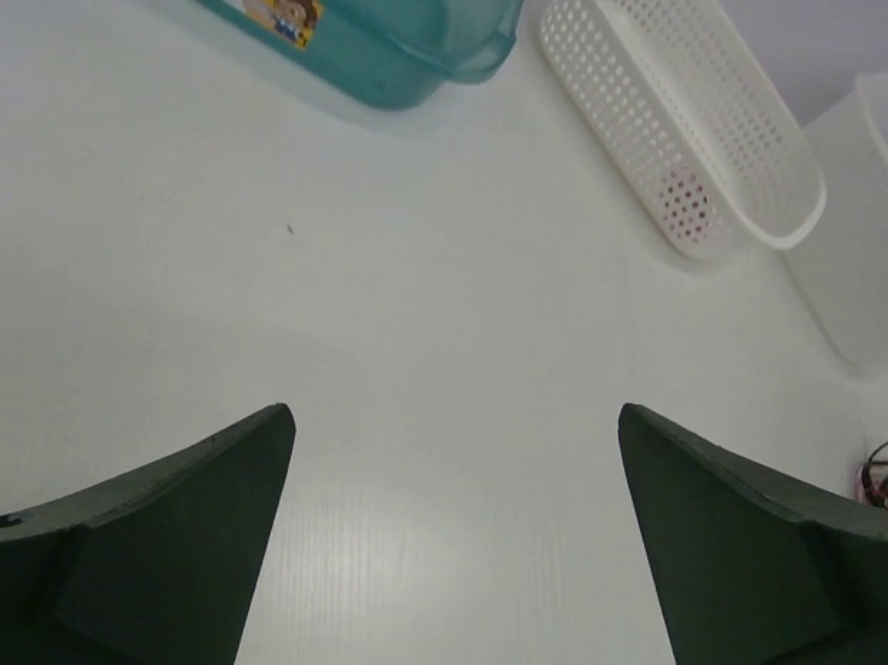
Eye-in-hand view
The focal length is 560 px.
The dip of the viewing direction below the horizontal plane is 54°.
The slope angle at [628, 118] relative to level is 75°.
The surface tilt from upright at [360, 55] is 14°.
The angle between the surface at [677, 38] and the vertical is 12°.
